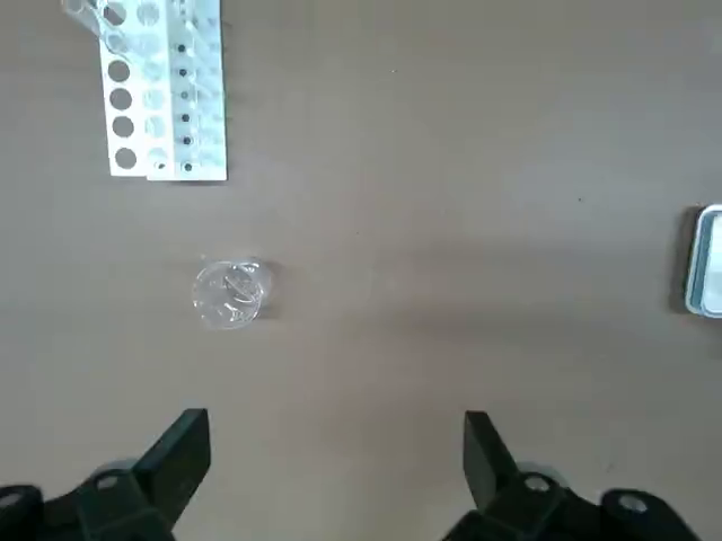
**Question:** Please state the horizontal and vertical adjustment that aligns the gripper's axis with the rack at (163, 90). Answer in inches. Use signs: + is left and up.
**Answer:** (8.2, 8.2)

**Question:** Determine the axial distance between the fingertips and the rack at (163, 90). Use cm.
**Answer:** 32.8

